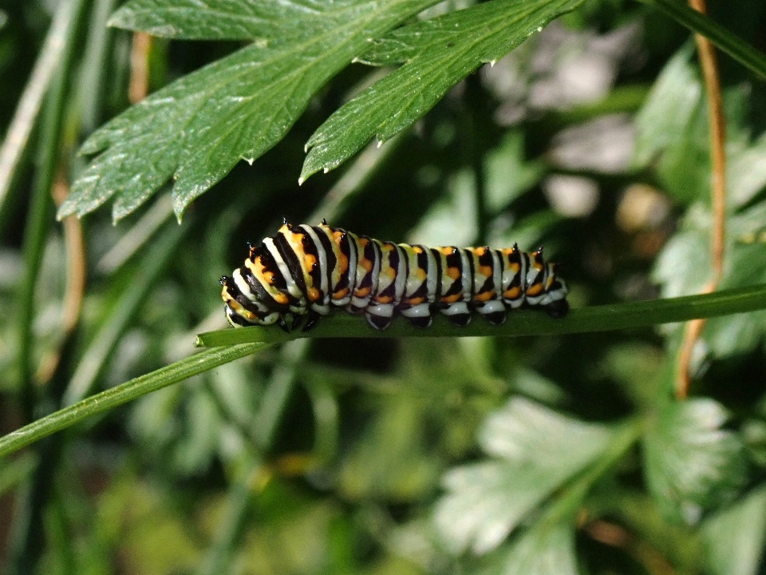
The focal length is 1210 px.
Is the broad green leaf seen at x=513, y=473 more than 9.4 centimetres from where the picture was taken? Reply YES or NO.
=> YES
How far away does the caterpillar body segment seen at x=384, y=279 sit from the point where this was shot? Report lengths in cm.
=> Approx. 10.7 centimetres
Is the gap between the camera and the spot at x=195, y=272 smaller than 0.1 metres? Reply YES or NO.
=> NO
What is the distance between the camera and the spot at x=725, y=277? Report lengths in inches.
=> Approx. 4.5 inches
